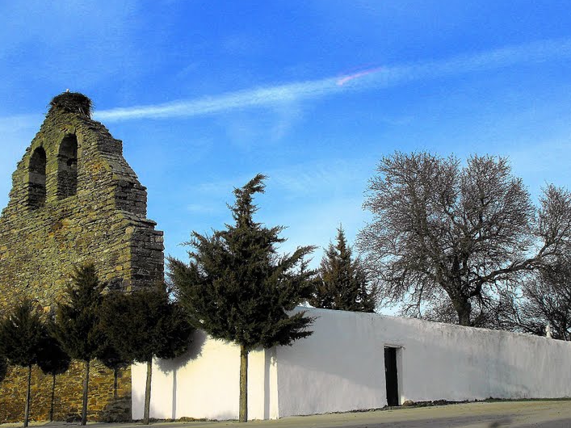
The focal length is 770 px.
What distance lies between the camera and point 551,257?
30002mm

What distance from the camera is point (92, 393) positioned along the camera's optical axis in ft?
61.3

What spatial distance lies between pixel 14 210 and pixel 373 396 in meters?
12.9

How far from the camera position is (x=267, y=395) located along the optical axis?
15.4 meters

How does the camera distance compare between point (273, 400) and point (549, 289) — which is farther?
point (549, 289)

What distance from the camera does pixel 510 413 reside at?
1344cm

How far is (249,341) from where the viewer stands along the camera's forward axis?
581 inches

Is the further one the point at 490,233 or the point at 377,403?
the point at 490,233

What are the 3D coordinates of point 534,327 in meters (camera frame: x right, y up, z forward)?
(12.24, -5.59, 38.47)

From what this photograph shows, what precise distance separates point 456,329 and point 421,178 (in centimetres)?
1062

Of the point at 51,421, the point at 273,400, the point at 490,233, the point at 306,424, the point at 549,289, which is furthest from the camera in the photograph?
the point at 549,289

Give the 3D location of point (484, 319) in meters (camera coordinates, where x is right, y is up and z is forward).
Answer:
(7.67, -4.08, 30.12)

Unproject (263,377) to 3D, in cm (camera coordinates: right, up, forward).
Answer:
(-44, -330, 1550)

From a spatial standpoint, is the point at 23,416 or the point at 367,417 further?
the point at 23,416

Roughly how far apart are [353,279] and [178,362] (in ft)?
48.9

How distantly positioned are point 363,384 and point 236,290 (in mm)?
4486

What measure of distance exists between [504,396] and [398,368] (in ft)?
16.3

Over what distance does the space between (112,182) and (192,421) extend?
6627 millimetres

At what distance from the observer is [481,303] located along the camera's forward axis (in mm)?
30057

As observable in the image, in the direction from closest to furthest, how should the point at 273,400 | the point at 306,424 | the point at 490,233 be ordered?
the point at 306,424
the point at 273,400
the point at 490,233

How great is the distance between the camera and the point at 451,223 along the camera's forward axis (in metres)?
29.8

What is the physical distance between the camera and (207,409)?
54.3ft

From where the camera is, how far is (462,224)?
29697mm
